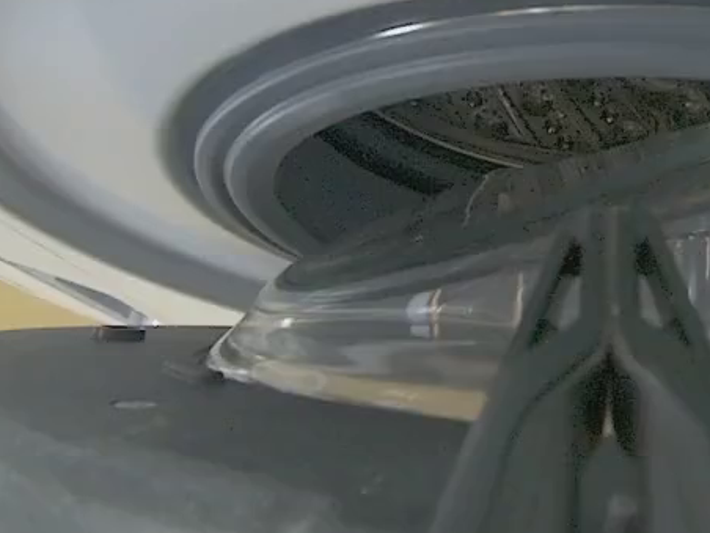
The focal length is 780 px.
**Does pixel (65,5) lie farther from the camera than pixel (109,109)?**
No

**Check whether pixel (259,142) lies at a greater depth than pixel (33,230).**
No

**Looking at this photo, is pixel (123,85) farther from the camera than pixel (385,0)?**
Yes

